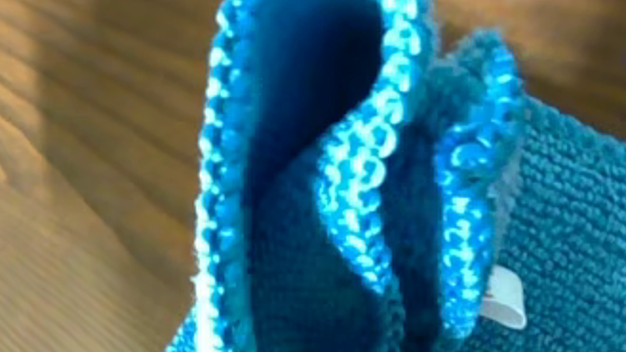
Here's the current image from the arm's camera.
Prompt: How far back from the lens is the spot at pixel <14, 67> in centimeters? Number only.
Response: 23.9

Prompt: How far back from the lens is the spot at pixel <80, 75> in centimeters? Number only.
Response: 22.2

Prompt: How far back from the lens is the spot at pixel <132, 94> in centimeters? Number only.
Response: 20.9

Prompt: How far back from the lens is the spot at pixel <117, 48> in centimeters? Number only.
Response: 21.5

Prompt: How far back from the lens is the spot at pixel <545, 330> in centimeters? Number only.
Response: 14.1

Prompt: How far back from the lens is the spot at pixel <136, 162> in centimeters? Number only.
Response: 20.4

Prompt: Tell me the distance from the viewpoint to the spot at pixel <522, 271>. [centimeters] Number only.
Response: 14.1

